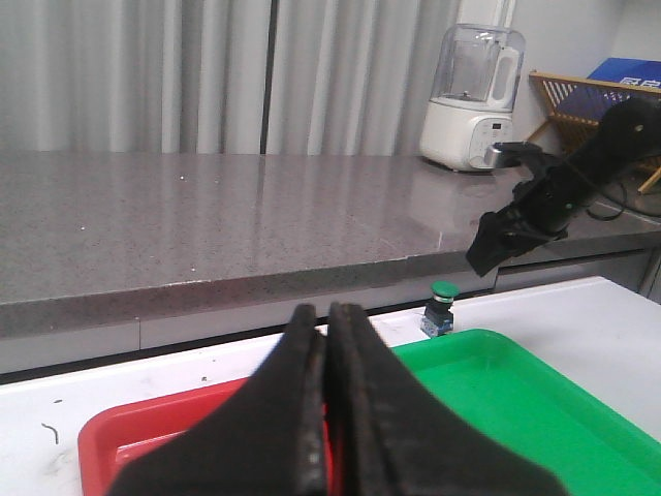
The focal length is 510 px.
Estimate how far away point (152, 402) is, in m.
0.493
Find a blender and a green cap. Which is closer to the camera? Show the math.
Blender: at (476, 82), depth ≈ 131.4 cm
Green cap: at (441, 288), depth ≈ 71.6 cm
Comparison: 71.6 < 131.4
Closer: green cap
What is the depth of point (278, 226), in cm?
80.6
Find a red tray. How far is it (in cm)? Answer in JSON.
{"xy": [125, 431], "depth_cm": 47.6}
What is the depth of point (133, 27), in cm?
106.4
